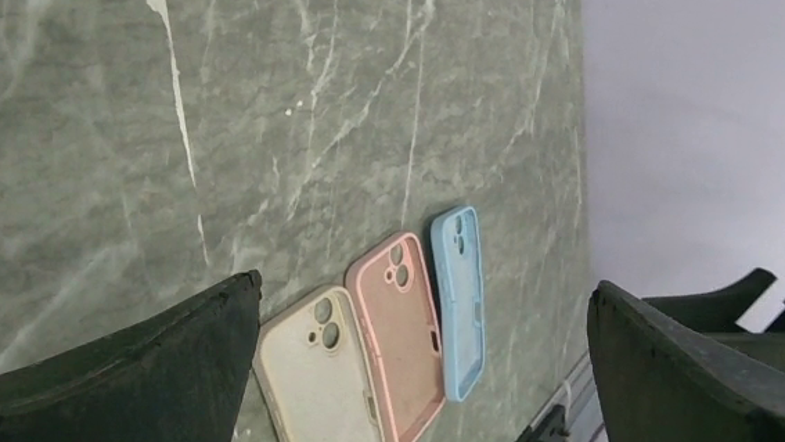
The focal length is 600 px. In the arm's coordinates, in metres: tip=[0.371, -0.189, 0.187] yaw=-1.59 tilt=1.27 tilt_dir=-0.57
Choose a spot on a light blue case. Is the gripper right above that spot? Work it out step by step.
Light blue case: at (454, 234)
Spot straight below the gripper: (63, 270)
Offset right in the image ≈ 0.302 m
Offset up in the image ≈ 0.024 m
Image right, in the arm's axes = (cos(yaw), sin(yaw)) = (cos(-1.59), sin(-1.59)) = (-0.019, -1.000)
Image up, in the arm's axes = (-sin(yaw), cos(yaw)) = (1.000, -0.019)
Move = offset right · image right + offset up · image up = 0.302 · (-0.019, -1.000) + 0.024 · (1.000, -0.019) = (0.018, -0.302) m
Goal = tip + move = (0.371, -0.189) + (0.018, -0.302) = (0.389, -0.491) m
Distance to move = √(0.018² + (-0.302)²) = 0.303 m
Lined up (within 0.02 m)? 0.303 ≥ 0.02, so no
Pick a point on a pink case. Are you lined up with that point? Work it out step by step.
Pink case: at (389, 287)
Spot straight below the gripper: (63, 270)
Offset right in the image ≈ 0.220 m
Offset up in the image ≈ -0.016 m
Image right, in the arm's axes = (cos(yaw), sin(yaw)) = (cos(-1.59), sin(-1.59)) = (-0.019, -1.000)
Image up, in the arm's axes = (-sin(yaw), cos(yaw)) = (1.000, -0.019)
Move = offset right · image right + offset up · image up = 0.220 · (-0.019, -1.000) + (-0.016) · (1.000, -0.019) = (-0.020, -0.220) m
Goal = tip + move = (0.371, -0.189) + (-0.020, -0.220) = (0.351, -0.409) m
Distance to move = √((-0.020)² + (-0.220)²) = 0.221 m
Lined up (within 0.02 m)? 0.221 ≥ 0.02, so no
